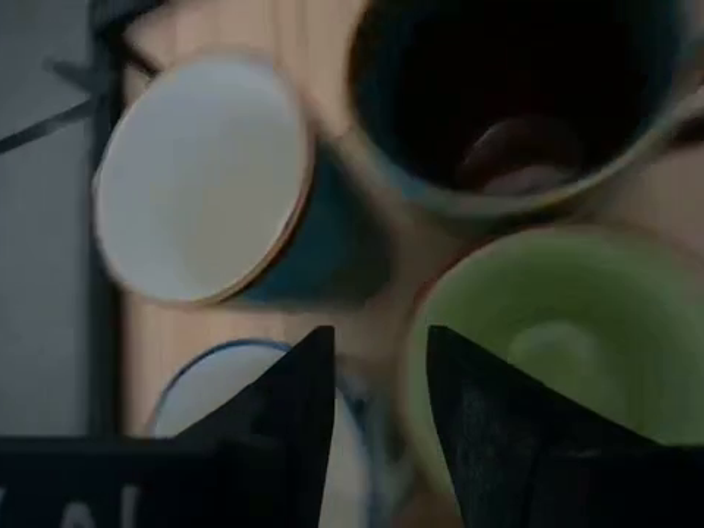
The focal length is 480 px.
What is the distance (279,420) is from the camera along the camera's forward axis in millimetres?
63

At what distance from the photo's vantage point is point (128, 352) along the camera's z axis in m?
0.368

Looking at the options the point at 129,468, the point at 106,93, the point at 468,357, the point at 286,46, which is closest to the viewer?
the point at 129,468

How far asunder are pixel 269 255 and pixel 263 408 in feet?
0.254

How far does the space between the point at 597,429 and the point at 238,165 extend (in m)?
0.122

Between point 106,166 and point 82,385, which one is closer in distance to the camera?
point 106,166

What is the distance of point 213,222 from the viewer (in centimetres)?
14.9

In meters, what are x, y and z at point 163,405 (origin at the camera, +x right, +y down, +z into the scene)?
(-0.063, 0.047, 0.157)

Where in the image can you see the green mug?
[593,352]

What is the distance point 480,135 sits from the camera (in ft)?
0.807

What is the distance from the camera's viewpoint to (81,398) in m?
0.371

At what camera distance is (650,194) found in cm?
21.2

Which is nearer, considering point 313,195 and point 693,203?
point 313,195

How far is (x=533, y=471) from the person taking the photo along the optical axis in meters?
0.061

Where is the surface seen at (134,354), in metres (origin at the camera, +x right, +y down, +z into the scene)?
(-0.169, 0.070, 0.365)

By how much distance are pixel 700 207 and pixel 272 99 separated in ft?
0.732

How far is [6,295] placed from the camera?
44.0cm

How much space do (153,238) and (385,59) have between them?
0.348 feet
